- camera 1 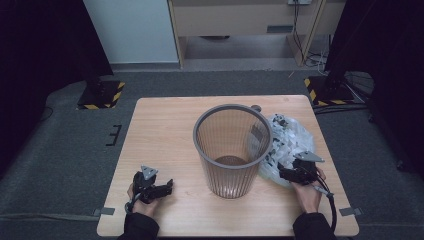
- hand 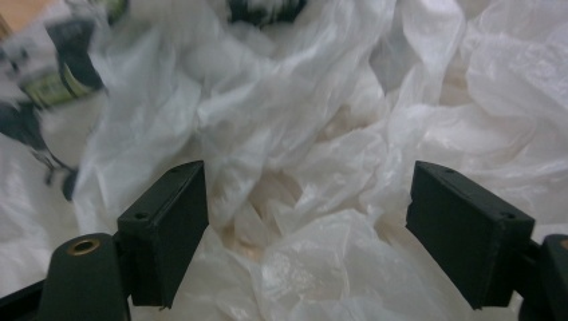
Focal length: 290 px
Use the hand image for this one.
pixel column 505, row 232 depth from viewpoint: 2.7 in
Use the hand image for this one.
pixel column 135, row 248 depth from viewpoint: 2.7 in
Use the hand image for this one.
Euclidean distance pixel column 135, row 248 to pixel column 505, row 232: 3.4 in
